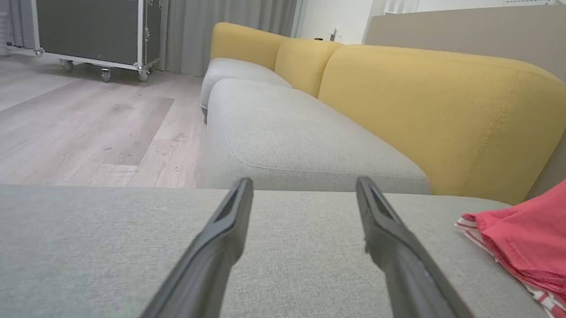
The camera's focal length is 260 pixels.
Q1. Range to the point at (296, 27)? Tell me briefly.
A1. Looks like 3.27 metres.

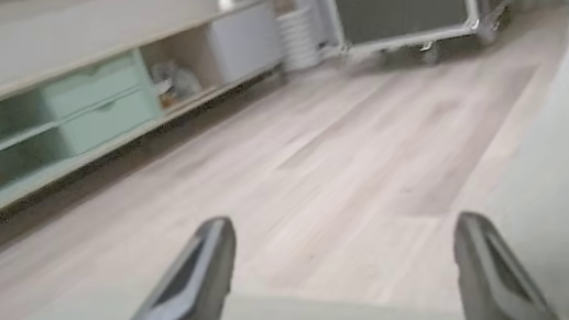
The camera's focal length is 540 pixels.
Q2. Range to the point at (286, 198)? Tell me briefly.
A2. Looks like 1.61 metres.

